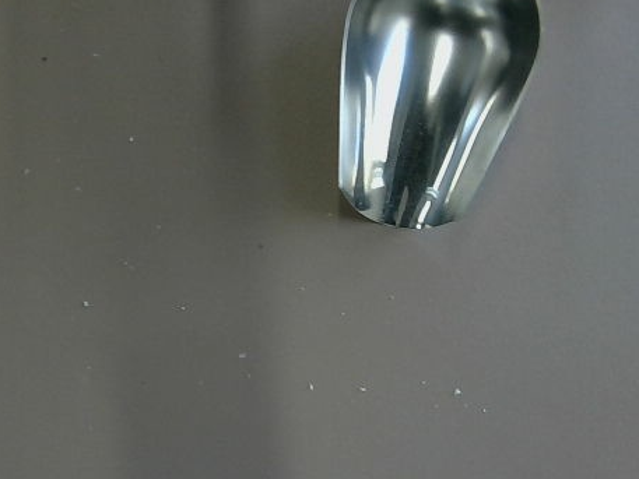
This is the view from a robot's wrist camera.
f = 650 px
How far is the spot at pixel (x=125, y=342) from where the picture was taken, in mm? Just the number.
368

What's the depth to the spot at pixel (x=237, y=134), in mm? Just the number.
367

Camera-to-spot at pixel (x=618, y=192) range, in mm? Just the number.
362

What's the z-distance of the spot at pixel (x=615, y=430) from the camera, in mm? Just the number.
362

